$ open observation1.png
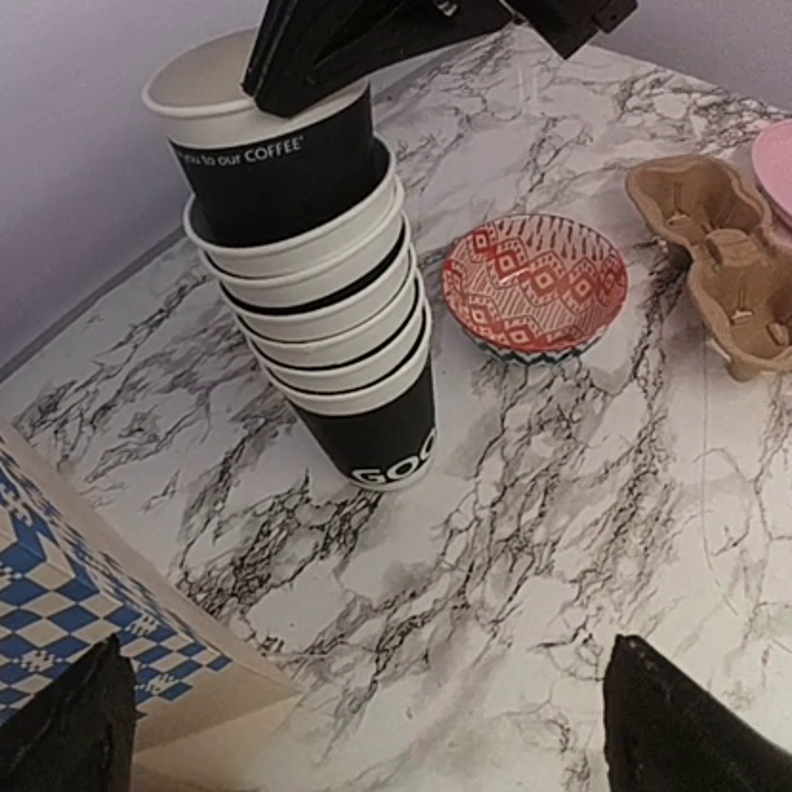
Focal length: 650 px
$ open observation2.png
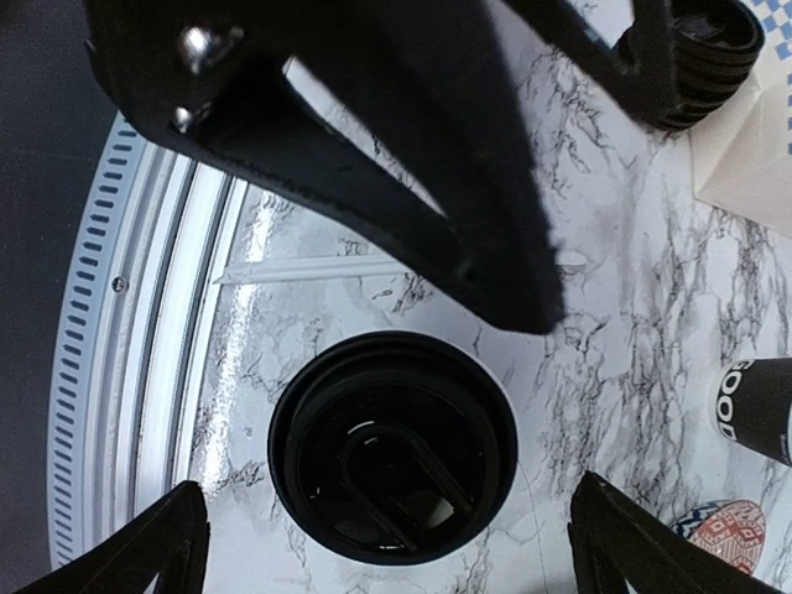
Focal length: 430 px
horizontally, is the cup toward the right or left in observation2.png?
right
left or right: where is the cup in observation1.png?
left
